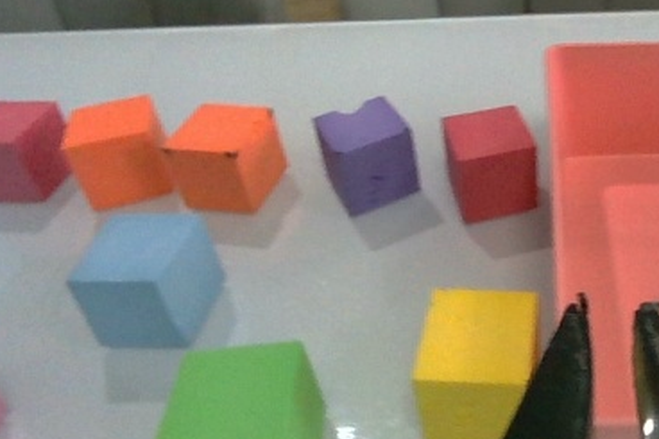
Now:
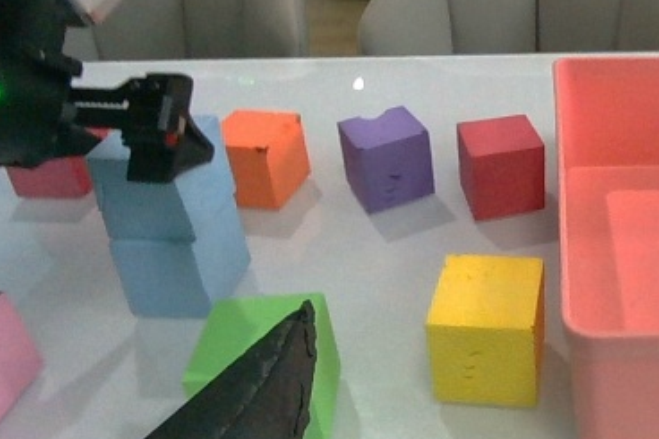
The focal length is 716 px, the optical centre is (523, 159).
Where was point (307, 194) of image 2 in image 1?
[284, 192]
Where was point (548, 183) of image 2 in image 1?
[541, 178]
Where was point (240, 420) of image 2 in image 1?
on the gripper
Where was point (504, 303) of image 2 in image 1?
[496, 347]
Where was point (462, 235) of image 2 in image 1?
[451, 241]
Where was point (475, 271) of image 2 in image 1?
[465, 309]
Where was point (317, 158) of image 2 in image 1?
[294, 150]
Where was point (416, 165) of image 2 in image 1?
[399, 166]
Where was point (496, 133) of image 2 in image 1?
[484, 129]
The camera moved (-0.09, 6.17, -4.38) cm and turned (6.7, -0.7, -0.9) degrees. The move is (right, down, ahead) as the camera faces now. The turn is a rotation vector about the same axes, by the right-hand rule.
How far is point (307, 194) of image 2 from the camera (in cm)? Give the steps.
In image 1: (284, 192)
Lens distortion: small
Without the rotation = (284, 192) rotated by (-6.7, 0.7, 0.9) degrees = (290, 273)
Disparity in y = 273 − 194 = 79 px
Pixels from centre = 273 − 159 = 114 px
Depth = (focal length × move down − pixels from centre × move ahead) / disparity = (716 × 6.17 − 114 × (-4.38)) / 79 = (4417.72 − (-499.32)) / 79 = 4917.04 / 79 = 62.2 cm
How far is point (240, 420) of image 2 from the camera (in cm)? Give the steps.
In image 1: it moves with the camera, so can't triangulate
Depth by eye ≈ 7.8 cm
